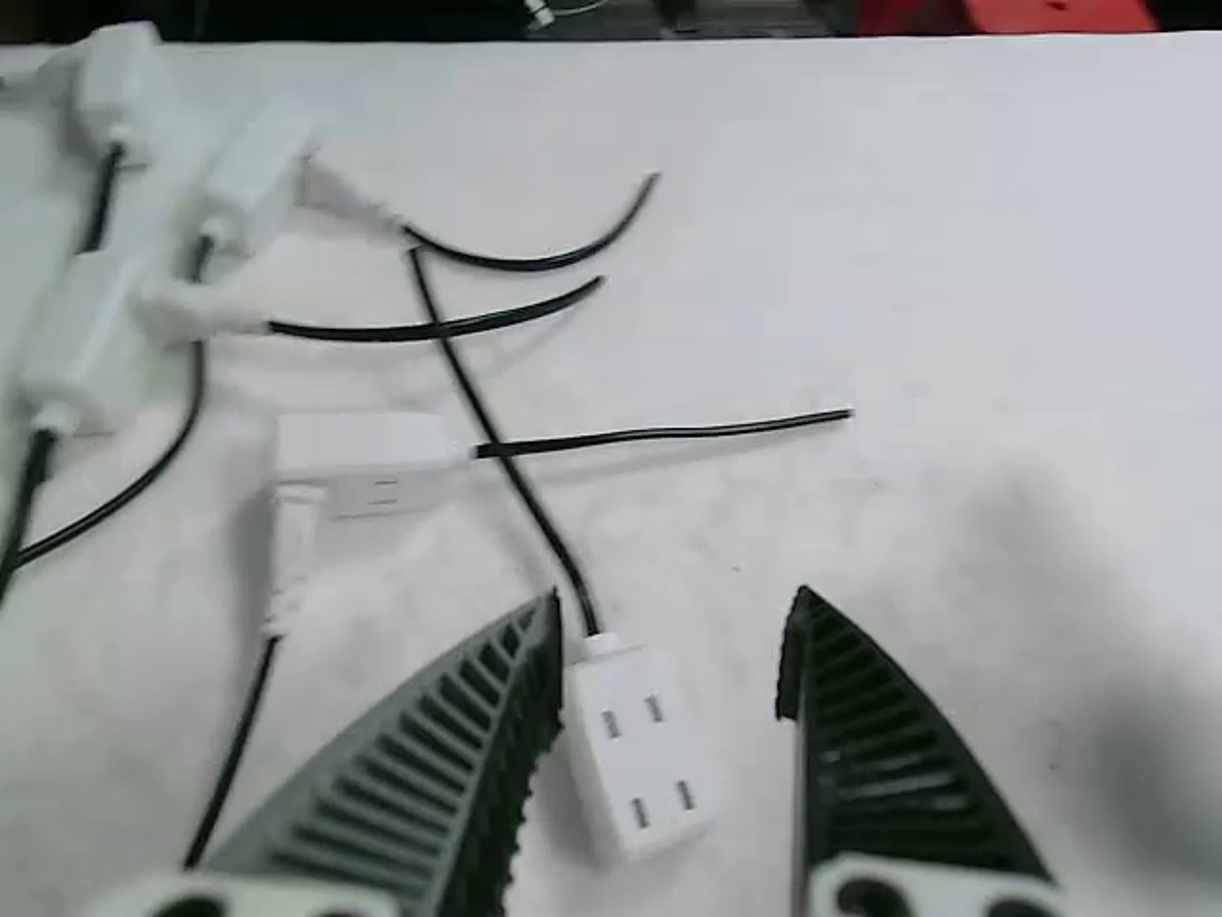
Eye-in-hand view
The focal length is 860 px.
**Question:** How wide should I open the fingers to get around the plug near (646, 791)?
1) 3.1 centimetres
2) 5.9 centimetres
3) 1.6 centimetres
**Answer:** 1) 3.1 centimetres

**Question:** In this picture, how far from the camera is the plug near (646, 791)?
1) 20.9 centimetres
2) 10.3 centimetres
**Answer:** 1) 20.9 centimetres

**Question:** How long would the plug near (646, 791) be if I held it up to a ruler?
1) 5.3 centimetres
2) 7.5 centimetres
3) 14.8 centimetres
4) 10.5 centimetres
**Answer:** 1) 5.3 centimetres

